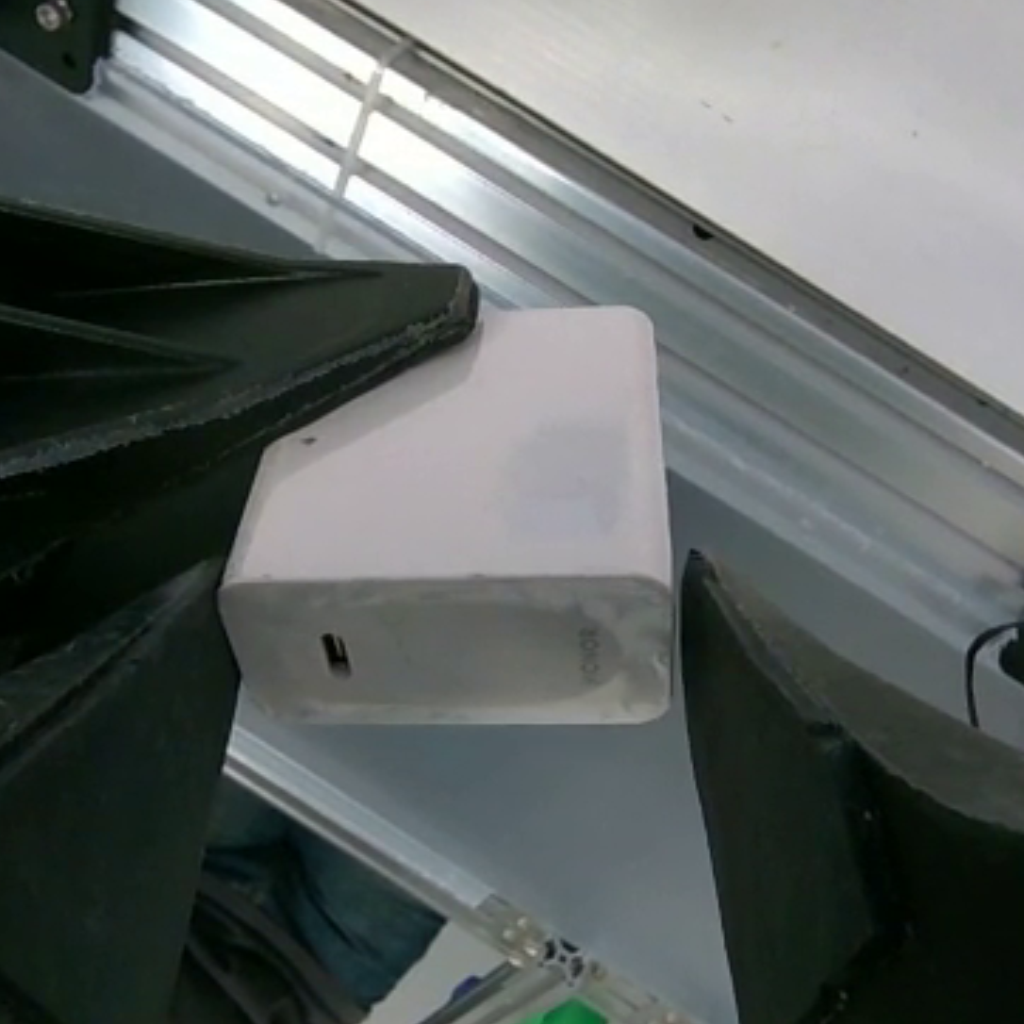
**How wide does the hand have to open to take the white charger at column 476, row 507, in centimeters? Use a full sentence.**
The span of the white charger at column 476, row 507 from edge to edge is 5.3 cm.

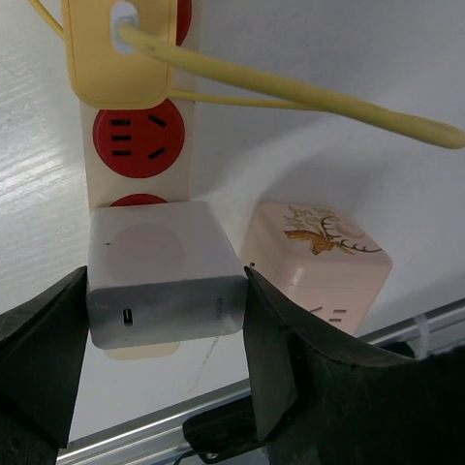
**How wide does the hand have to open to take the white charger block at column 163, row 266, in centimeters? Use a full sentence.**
The span of the white charger block at column 163, row 266 from edge to edge is 5.3 cm.

